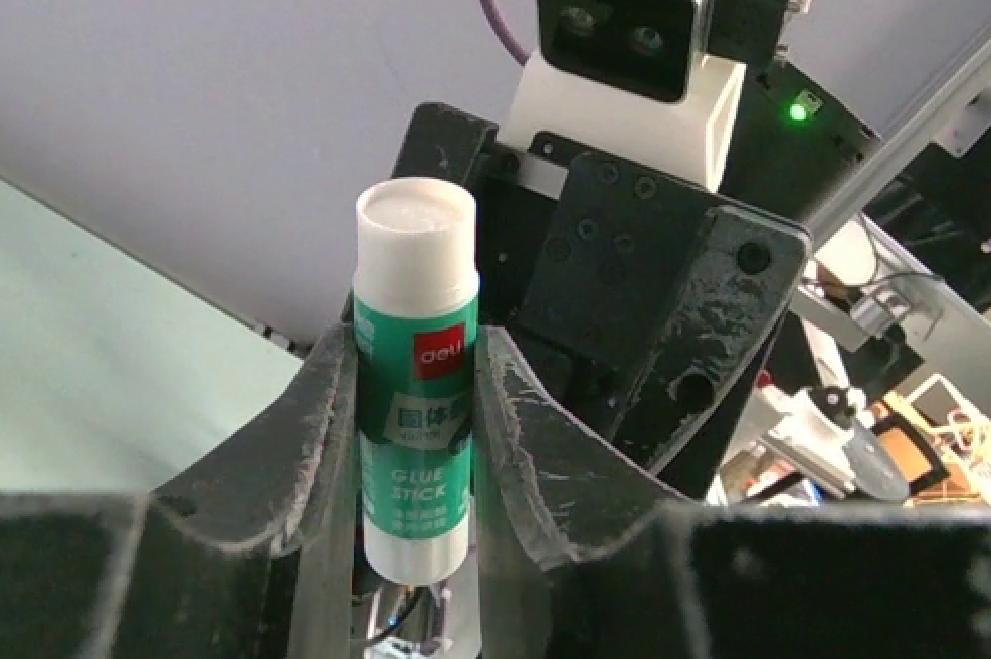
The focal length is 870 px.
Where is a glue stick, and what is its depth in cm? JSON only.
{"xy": [413, 284], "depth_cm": 12.7}
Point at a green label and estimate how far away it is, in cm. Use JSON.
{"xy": [419, 350], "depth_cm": 13.0}
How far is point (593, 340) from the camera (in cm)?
21.6
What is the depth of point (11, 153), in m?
0.880
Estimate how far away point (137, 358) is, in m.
0.741
